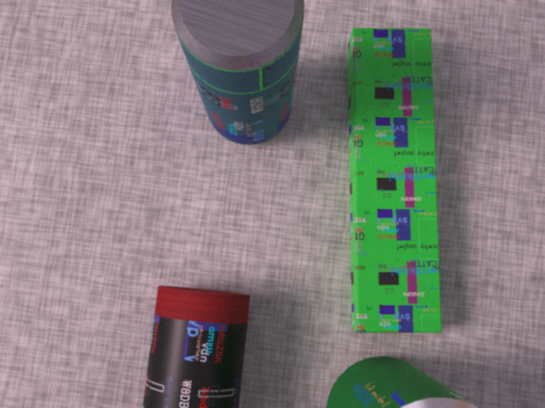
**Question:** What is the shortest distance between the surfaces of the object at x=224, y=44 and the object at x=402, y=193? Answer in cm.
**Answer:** 4

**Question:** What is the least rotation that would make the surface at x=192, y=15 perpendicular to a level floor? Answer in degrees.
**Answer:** 90

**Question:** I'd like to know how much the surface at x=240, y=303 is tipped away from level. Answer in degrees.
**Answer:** 58

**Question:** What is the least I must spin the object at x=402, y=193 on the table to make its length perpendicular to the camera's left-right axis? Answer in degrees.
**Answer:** 3

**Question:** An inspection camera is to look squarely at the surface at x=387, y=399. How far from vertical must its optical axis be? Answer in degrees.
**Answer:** 90

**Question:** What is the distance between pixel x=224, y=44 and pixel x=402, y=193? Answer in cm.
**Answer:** 15

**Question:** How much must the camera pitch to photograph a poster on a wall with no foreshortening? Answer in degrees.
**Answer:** 83

